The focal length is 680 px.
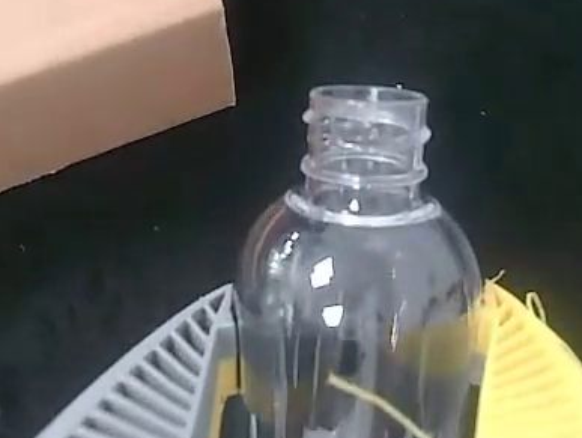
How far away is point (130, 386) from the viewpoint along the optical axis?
10.3 cm

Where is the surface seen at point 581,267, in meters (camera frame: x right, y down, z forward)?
(0.100, 0.017, 0.227)

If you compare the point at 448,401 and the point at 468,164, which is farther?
the point at 468,164

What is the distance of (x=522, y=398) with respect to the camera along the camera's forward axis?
98mm

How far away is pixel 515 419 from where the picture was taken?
0.095m

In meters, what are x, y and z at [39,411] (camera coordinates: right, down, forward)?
(-0.079, 0.061, 0.225)

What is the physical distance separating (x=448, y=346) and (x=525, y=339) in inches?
0.51

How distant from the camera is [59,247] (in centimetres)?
24.6

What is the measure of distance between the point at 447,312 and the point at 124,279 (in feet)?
0.500

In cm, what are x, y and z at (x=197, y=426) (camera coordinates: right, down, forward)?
(-1.3, 3.0, 9.9)

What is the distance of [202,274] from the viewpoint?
0.774ft

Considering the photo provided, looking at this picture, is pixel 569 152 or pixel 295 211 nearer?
pixel 295 211

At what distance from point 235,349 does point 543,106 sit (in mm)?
186

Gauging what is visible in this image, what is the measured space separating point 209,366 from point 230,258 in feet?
0.418

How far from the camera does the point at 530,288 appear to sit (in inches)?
8.79

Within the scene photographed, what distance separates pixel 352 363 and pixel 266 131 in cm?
16.1

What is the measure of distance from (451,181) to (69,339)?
0.466ft

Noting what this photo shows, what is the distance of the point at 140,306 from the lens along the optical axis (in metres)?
0.234

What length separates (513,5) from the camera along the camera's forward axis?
0.914 feet

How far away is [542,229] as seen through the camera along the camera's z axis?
0.235 m
